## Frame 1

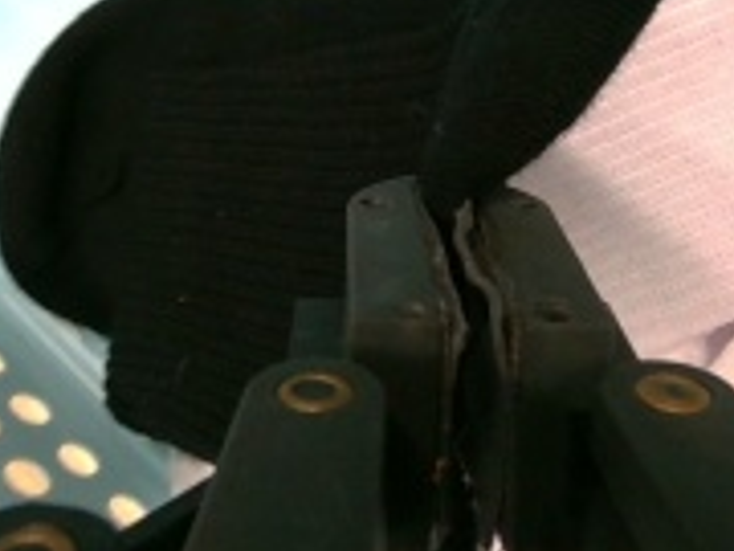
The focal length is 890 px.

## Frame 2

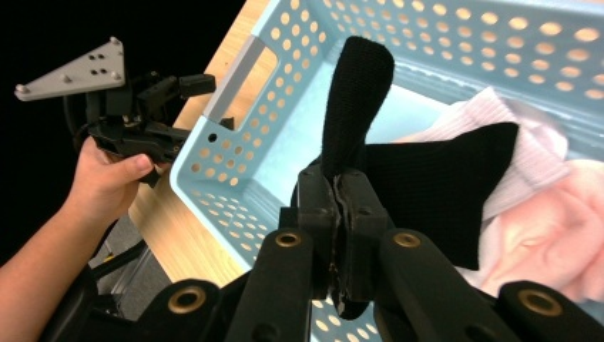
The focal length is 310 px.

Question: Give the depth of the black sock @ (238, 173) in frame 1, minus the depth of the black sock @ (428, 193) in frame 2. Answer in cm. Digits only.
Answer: -4.3

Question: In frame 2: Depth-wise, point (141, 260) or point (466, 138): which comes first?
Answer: point (466, 138)

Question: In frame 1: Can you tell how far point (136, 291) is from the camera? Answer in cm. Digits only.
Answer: 17.2

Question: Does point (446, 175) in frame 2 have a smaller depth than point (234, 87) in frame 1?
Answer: no

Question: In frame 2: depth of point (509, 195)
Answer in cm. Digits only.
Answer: 18.3

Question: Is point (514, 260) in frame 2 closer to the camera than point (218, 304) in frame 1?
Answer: no

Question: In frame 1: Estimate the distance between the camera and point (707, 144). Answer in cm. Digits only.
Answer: 14.5

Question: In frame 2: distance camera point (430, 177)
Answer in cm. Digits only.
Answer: 20.3

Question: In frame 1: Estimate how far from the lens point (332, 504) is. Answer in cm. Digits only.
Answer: 6.0

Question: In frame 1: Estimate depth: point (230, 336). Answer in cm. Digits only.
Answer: 15.4

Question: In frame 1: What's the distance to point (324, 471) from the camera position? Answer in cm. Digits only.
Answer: 6.3

